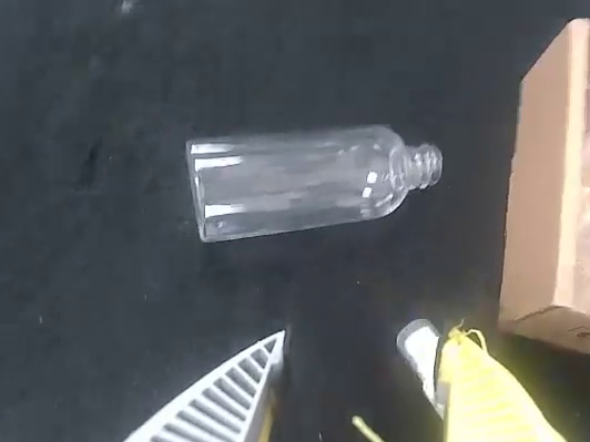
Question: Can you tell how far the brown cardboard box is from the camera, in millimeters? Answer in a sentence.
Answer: The depth of the brown cardboard box is 209mm.

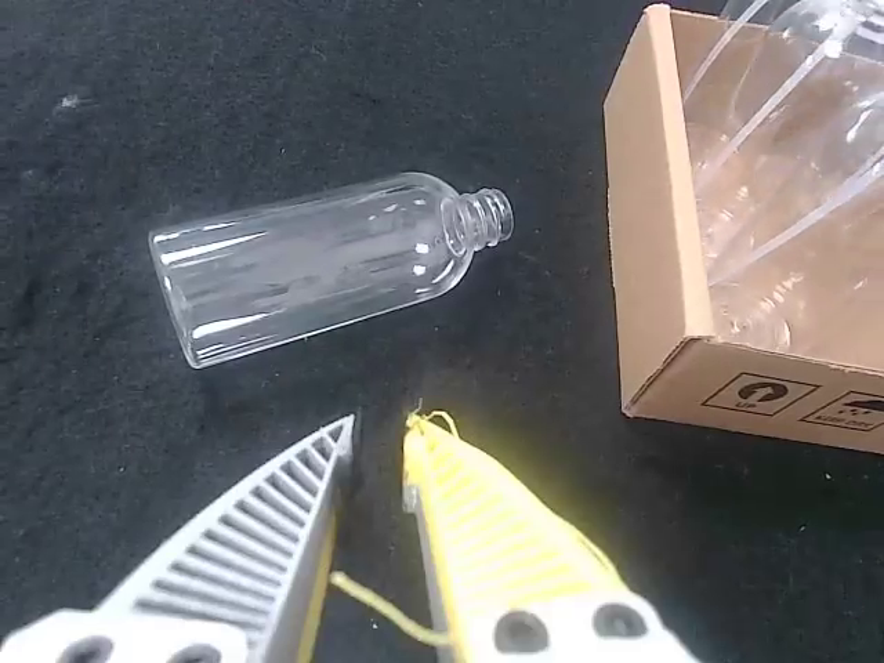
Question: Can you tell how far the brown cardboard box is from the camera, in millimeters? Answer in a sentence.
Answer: The depth of the brown cardboard box is 181mm.

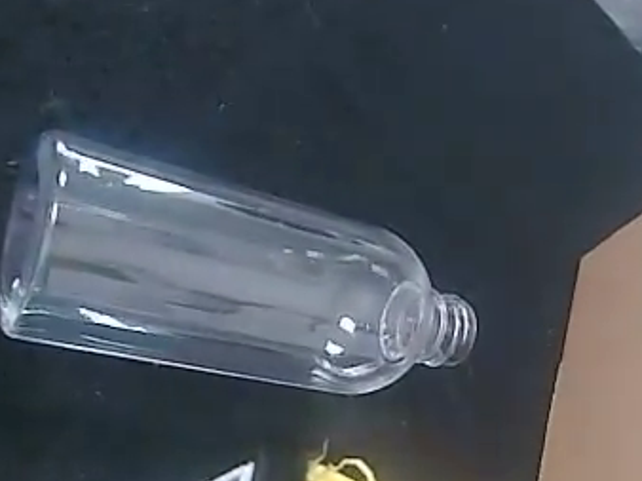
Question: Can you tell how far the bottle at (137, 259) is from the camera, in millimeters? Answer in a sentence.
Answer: The depth of the bottle at (137, 259) is 176mm.

